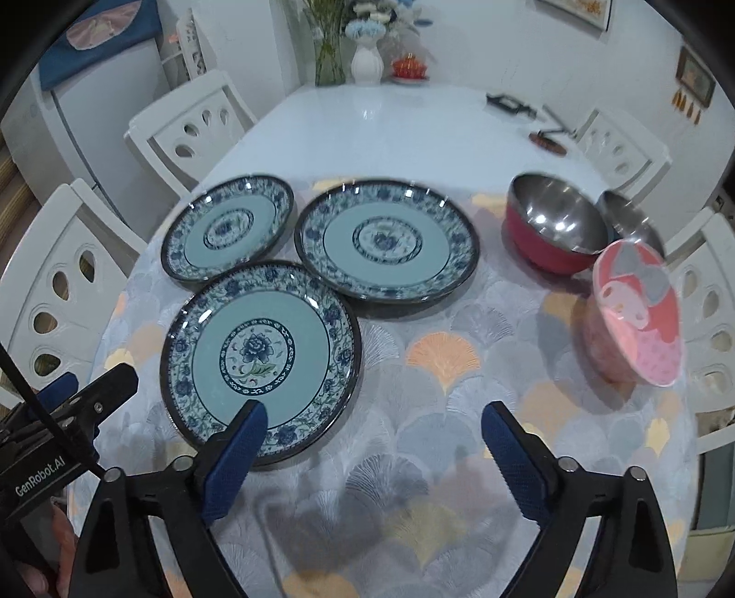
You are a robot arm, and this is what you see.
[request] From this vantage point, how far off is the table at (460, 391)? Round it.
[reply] Roughly 20 cm.
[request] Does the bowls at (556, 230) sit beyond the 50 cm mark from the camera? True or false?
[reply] false
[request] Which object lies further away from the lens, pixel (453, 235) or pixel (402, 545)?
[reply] I'd go with pixel (453, 235).
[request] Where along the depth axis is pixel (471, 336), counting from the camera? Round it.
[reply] Around 22 cm.
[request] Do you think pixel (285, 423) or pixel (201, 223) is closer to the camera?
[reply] Pixel (285, 423) is in front.
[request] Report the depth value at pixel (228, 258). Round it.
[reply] Roughly 27 cm.
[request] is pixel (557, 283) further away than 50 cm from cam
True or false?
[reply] false
